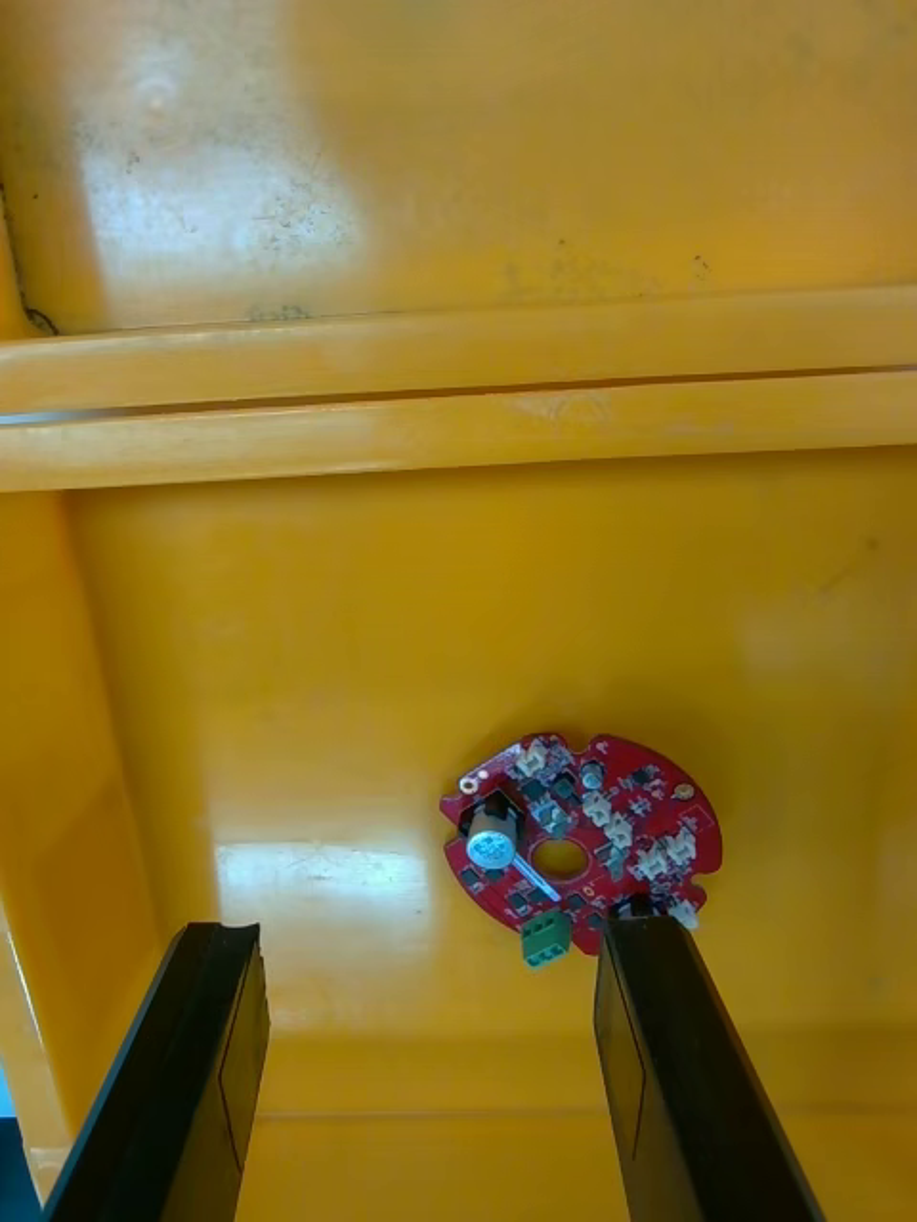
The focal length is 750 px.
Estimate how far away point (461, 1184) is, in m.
0.28
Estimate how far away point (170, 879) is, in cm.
27.6
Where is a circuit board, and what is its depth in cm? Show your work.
Position in the image: (579, 841)
Opposite edges: (455, 876), (709, 805)
Apparent span = √((709 - 455)² + (876 - 805)²) = 264 px
Physical span ≈ 9.1 cm
Distance = focal length × physical span / apparent span = 750 × 9.1 / 264 = 25.9 cm
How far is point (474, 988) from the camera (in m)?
0.28
